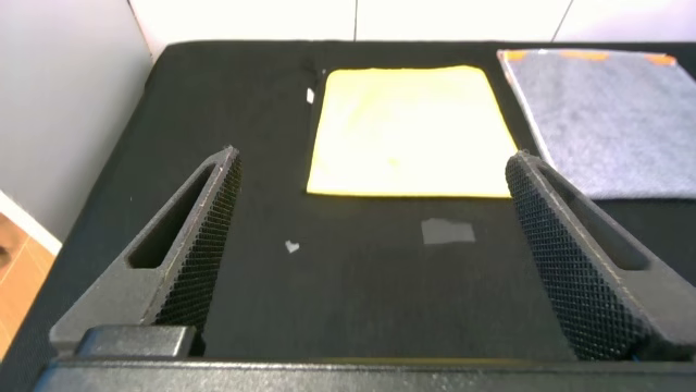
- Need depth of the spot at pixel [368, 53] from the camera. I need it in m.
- Roughly 0.670 m
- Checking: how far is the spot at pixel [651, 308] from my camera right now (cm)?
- Roughly 6.8 cm
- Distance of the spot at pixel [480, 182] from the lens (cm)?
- Roughly 47.1 cm
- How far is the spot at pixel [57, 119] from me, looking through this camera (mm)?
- Roughly 445 mm
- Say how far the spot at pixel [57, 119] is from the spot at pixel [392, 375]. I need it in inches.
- Roughly 21.9 in
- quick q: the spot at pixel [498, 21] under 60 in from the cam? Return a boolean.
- True
